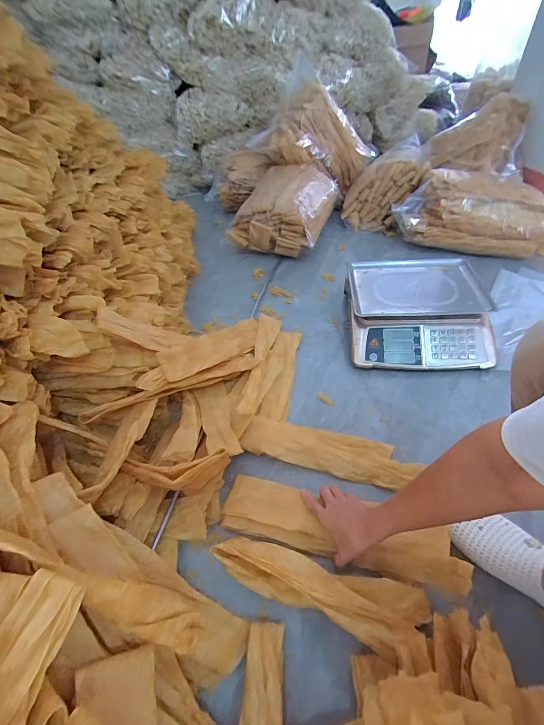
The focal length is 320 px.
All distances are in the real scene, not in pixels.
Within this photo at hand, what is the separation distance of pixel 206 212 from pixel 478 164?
100.5 centimetres

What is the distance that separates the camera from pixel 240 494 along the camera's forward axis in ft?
1.962

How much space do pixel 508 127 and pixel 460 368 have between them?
903mm

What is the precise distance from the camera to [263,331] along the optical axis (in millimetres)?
870

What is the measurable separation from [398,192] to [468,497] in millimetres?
1120

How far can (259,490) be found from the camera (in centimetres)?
60.8

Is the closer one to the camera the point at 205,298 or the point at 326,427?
the point at 326,427

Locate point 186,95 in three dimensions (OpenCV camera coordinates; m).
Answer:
(-0.384, -1.197, 1.429)

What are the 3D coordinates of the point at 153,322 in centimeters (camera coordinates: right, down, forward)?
(-27.8, -9.3, 74.8)

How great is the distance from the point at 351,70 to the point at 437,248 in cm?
106.1

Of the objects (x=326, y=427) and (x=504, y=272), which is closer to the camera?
(x=326, y=427)

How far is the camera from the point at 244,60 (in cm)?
139.5

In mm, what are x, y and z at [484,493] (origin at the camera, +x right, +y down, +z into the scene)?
(213, 132, 321)

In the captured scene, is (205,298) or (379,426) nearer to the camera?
(379,426)

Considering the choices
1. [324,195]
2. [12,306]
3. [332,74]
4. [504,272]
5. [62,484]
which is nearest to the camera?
[62,484]

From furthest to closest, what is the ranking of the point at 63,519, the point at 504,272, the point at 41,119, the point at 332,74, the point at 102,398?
the point at 332,74 > the point at 504,272 > the point at 41,119 > the point at 102,398 > the point at 63,519

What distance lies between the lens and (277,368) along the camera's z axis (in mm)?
809

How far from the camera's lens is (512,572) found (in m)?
0.477

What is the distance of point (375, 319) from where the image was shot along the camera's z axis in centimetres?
79.2

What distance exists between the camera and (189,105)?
1438 mm

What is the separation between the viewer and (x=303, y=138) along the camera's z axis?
119.8cm

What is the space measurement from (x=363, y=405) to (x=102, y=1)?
181.2 centimetres

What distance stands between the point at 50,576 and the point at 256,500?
0.341 metres
